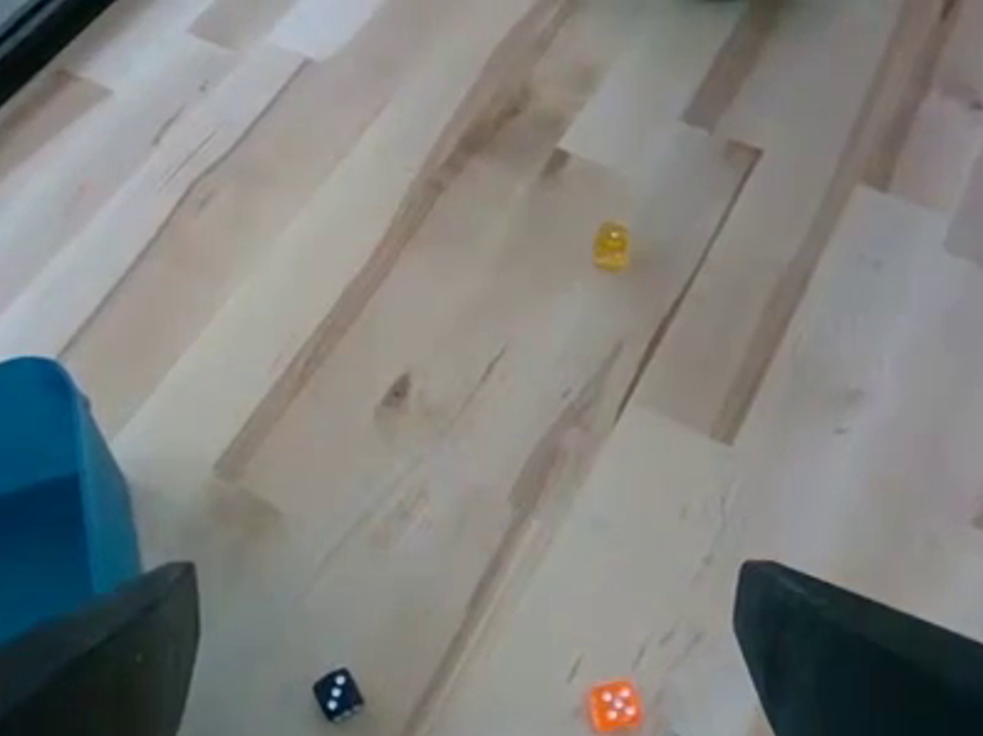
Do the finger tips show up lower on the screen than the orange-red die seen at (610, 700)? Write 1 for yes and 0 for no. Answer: 0.
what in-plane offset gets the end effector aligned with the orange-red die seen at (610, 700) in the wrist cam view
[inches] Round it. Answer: Right 2 in and down 5 in.
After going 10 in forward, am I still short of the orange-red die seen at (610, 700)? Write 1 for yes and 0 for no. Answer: 0
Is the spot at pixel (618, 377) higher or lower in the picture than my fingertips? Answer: Higher.
